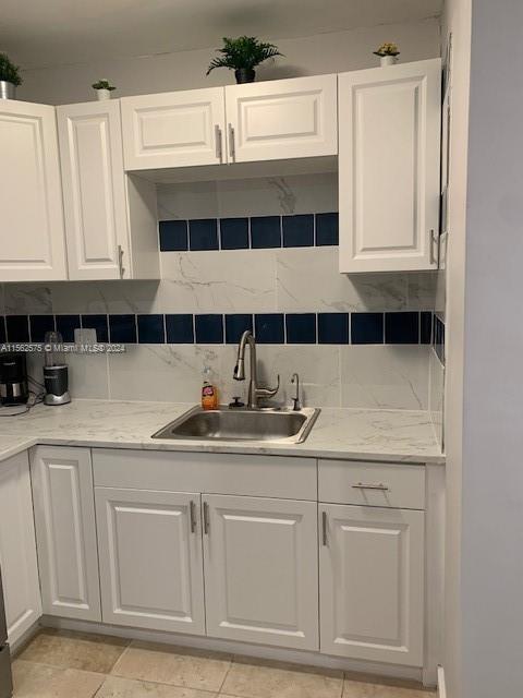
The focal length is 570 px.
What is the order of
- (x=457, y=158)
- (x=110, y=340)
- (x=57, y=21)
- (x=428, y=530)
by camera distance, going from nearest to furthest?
(x=457, y=158) → (x=428, y=530) → (x=57, y=21) → (x=110, y=340)

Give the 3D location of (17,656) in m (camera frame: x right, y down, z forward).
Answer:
(-0.97, 1.22, 2.26)

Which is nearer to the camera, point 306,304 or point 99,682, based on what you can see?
point 99,682

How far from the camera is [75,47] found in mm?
2553

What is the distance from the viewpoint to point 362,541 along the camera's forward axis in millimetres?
2014

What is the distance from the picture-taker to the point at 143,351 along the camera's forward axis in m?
2.81

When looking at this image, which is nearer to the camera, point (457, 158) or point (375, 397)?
point (457, 158)

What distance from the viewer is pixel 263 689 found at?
2.05m

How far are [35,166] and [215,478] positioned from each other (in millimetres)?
1533

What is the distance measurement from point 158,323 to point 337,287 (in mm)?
884

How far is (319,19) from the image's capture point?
2295mm

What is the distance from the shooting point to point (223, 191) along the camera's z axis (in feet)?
8.54

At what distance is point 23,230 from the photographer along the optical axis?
2467mm

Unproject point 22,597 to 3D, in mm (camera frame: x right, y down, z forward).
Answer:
(-943, 978, 2236)

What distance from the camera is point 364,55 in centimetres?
239

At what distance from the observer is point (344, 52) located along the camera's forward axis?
2410 mm

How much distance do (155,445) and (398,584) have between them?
3.31 feet

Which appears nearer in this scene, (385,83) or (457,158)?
(457,158)

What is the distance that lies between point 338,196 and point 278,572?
1537 mm

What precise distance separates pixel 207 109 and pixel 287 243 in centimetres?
66

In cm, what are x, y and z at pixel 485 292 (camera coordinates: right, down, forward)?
(49, -12, 124)

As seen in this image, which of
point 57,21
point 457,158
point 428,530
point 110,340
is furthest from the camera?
point 110,340

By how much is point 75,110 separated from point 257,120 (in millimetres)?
799
